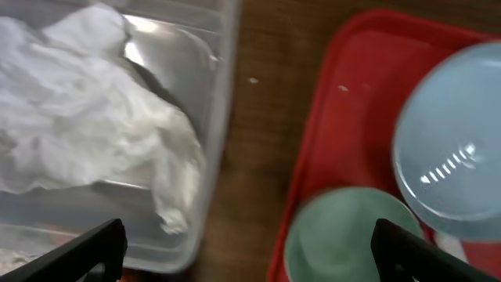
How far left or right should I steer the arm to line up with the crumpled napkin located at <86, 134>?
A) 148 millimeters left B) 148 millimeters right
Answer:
A
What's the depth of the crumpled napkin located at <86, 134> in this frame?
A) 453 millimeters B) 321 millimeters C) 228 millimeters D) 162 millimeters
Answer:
C
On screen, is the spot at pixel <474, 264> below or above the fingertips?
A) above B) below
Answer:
B
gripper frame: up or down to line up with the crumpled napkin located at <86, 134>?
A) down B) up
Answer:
A
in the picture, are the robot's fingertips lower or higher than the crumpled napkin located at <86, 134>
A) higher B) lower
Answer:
B
